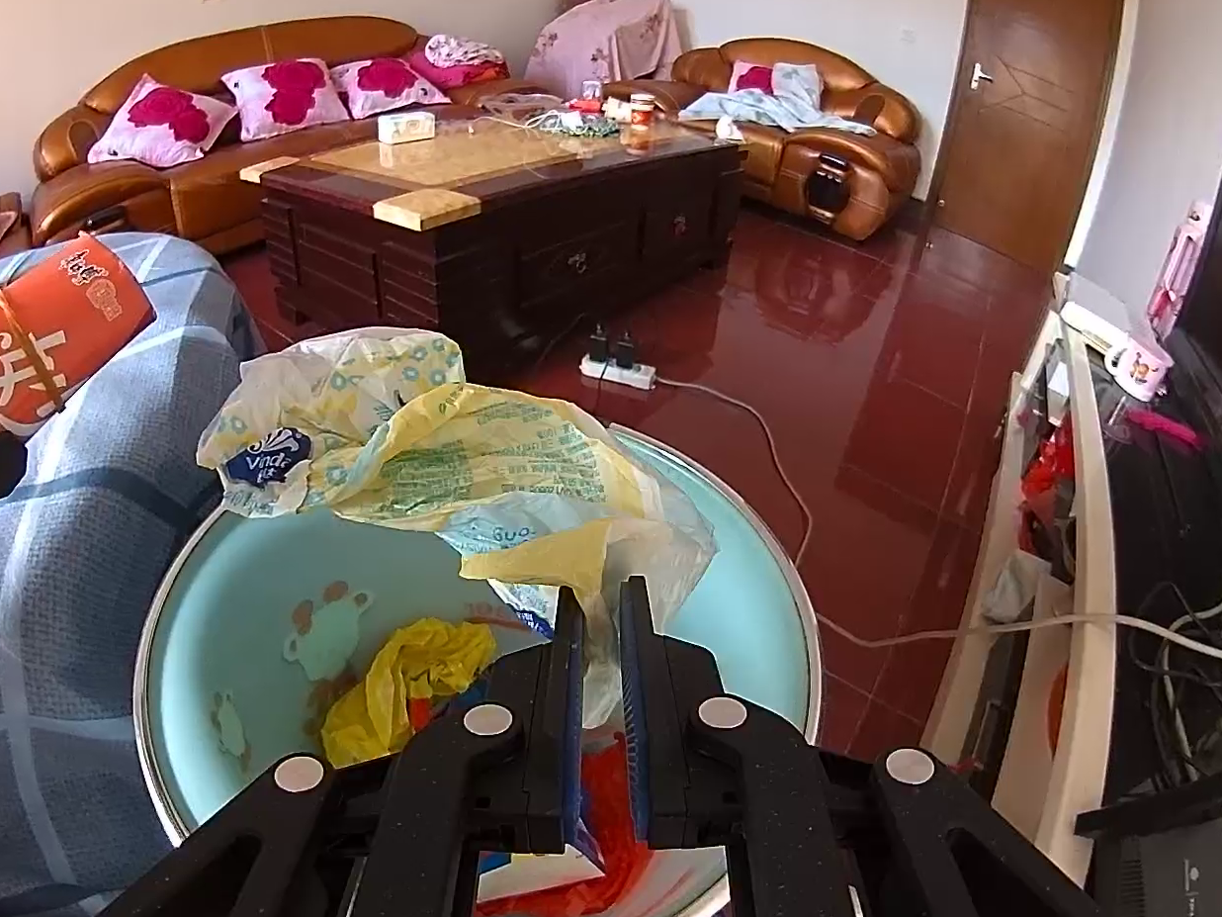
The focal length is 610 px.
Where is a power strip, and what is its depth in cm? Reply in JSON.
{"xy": [608, 372], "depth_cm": 136.7}
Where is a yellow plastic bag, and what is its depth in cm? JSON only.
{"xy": [421, 438], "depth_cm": 12.9}
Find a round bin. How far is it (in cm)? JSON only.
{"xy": [218, 626], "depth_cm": 19.1}
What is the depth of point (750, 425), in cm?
130.8
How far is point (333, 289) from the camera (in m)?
1.277
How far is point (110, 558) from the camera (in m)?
0.177
